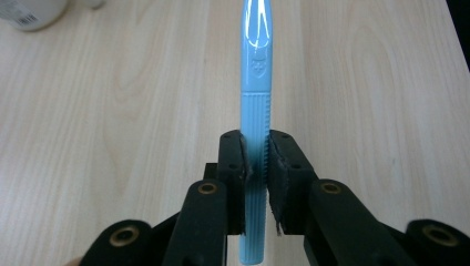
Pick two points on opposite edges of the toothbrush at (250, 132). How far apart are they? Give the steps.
Real size ≈ 1.0 cm
Edges: (240, 132), (268, 133)
Size in the image = √((268 - 240)² + (133 - 132)²) = 28 px
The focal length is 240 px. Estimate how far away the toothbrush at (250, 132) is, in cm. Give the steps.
Distance from the camera = focal length · real size / size in the image = 240 · 1.0 / 28 = 8.6 cm
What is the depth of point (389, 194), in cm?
14.7
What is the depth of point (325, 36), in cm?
19.2
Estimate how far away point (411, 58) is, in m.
0.175
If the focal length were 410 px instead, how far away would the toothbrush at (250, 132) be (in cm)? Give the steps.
Distance from the camera = focal length · real size / size in the image = 410 · 1.0 / 28 = 14.6 cm
